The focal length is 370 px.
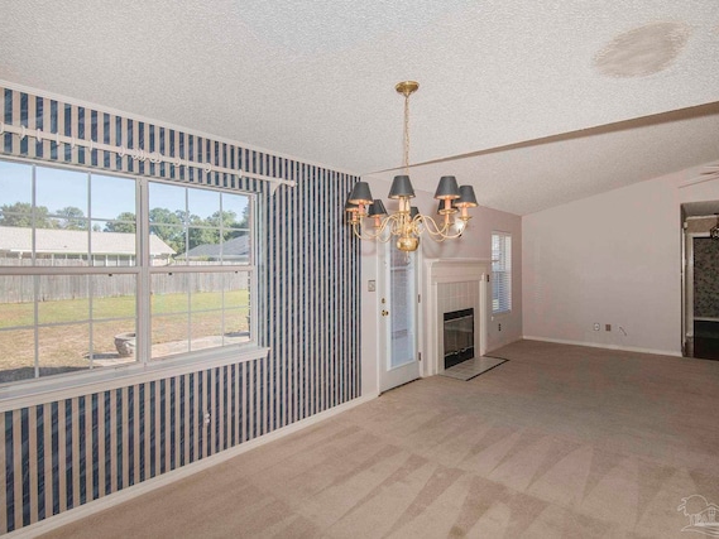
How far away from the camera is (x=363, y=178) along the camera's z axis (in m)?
4.10

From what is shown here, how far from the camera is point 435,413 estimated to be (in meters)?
3.71

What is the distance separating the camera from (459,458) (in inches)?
112

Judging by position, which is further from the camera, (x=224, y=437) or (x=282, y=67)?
(x=224, y=437)

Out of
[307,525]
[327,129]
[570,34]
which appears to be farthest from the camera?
[327,129]

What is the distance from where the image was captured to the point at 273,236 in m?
3.15

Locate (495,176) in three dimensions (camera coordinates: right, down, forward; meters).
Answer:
(1.76, -1.22, 4.82)

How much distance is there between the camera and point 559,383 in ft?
15.5

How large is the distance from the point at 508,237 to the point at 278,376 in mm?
5511

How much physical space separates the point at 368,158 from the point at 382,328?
1.95m

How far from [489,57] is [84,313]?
111 inches

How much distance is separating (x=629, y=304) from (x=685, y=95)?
200 inches

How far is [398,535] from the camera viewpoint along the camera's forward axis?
2.02m

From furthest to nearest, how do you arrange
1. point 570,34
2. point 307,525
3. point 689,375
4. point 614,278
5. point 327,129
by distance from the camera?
point 614,278
point 689,375
point 327,129
point 307,525
point 570,34

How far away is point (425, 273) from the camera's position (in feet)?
16.3

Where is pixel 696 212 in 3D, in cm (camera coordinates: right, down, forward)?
(625, -106, 704)

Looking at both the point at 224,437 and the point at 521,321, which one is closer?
the point at 224,437

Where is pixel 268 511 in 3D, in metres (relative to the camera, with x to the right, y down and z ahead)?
(-0.56, 1.48, 2.21)

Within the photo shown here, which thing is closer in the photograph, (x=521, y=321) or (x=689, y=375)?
(x=689, y=375)

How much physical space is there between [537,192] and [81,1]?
5980 millimetres

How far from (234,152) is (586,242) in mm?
6460

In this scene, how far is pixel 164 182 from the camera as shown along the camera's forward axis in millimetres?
2601

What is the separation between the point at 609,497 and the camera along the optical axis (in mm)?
2378
